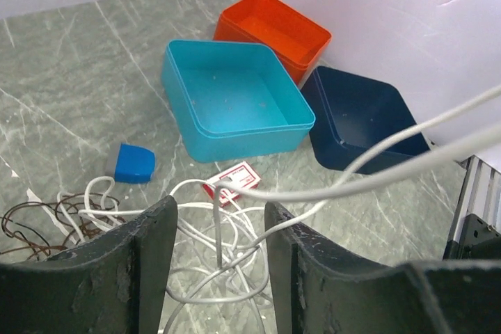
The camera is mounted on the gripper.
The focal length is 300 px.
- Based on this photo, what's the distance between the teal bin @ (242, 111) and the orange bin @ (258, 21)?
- 30.4 centimeters
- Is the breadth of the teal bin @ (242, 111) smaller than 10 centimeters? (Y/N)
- N
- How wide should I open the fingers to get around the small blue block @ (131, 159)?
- 5.2 centimeters
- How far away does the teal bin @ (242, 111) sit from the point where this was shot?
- 48.0 centimeters
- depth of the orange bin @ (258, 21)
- 66.5 centimeters
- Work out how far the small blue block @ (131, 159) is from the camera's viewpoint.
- 34.5 centimeters
